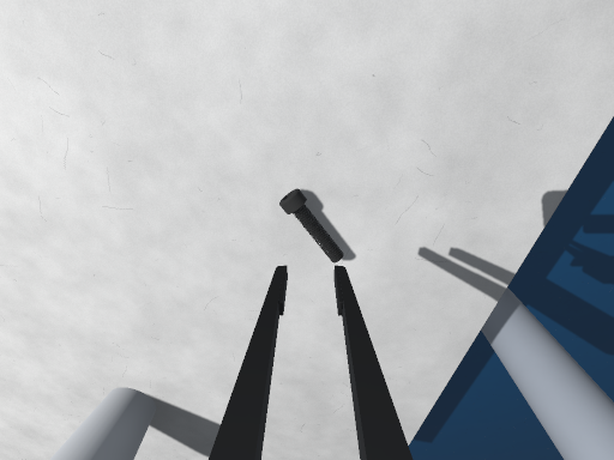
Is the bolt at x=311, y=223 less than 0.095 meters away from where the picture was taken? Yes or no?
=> No
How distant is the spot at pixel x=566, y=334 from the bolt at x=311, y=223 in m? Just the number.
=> 1.372
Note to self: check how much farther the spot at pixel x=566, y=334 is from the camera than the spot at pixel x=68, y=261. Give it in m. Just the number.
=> 0.807
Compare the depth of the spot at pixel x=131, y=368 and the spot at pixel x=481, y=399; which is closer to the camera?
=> spot at pixel x=131, y=368
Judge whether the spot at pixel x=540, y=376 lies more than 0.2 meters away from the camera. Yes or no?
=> Yes
